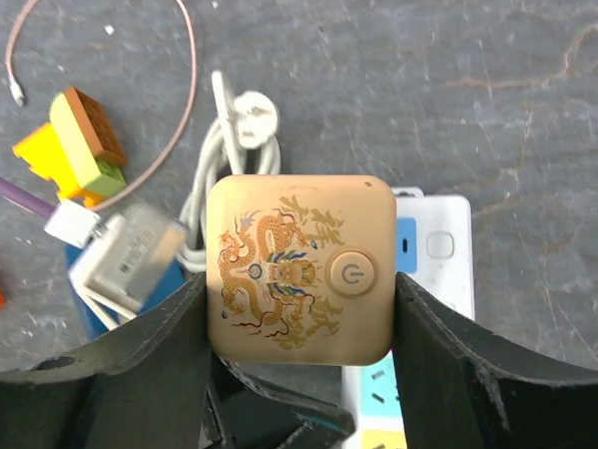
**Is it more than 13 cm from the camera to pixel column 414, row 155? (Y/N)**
Y

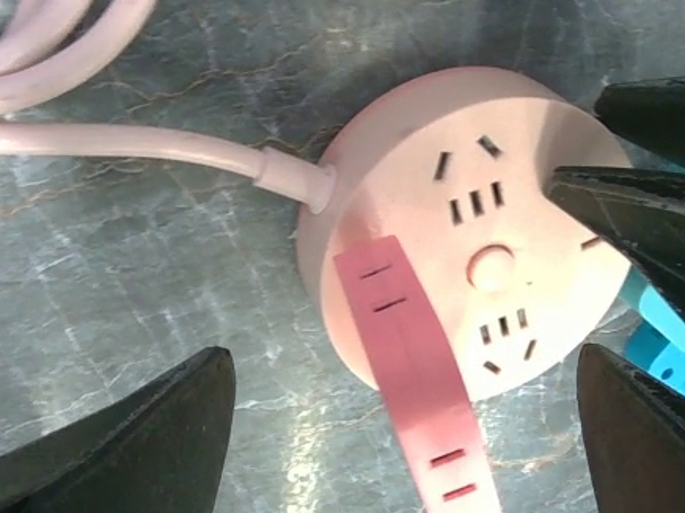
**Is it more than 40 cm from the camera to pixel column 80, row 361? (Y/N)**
N

